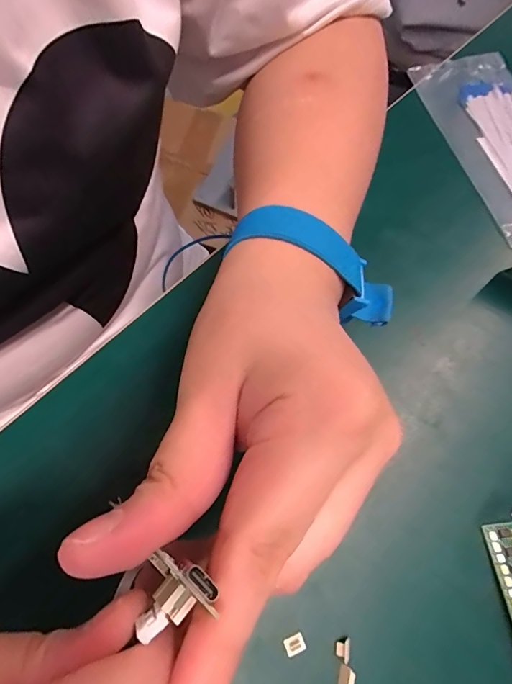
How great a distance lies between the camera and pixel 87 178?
0.17 metres

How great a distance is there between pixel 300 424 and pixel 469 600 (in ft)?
0.51

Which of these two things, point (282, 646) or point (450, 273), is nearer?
point (282, 646)

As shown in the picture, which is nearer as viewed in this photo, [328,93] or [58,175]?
[58,175]

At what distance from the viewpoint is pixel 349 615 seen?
173 mm

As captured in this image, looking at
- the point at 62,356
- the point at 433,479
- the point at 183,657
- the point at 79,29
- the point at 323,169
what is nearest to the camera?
the point at 183,657

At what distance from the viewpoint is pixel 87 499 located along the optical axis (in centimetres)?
18.5

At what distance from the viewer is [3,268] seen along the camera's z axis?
0.521 ft

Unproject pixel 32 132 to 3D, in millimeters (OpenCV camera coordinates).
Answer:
(-81, -76, 145)

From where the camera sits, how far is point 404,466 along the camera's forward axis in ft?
0.66

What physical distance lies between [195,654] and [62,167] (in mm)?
166

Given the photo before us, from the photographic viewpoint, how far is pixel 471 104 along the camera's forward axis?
30.4cm

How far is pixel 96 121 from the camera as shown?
0.532ft

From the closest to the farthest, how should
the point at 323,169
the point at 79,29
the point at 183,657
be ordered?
the point at 183,657
the point at 79,29
the point at 323,169

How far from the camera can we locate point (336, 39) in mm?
222

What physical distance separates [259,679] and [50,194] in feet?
0.69

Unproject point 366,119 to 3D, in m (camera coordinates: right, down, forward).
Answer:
(0.062, -0.125, 0.225)

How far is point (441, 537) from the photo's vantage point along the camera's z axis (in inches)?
7.45

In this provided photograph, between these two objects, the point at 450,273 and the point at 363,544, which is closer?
the point at 363,544

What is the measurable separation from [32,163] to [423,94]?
11.37 inches

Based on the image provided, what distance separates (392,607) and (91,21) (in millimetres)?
265

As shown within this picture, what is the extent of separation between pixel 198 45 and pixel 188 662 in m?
0.26

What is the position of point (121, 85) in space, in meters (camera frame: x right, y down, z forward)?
(-0.055, -0.105, 0.164)
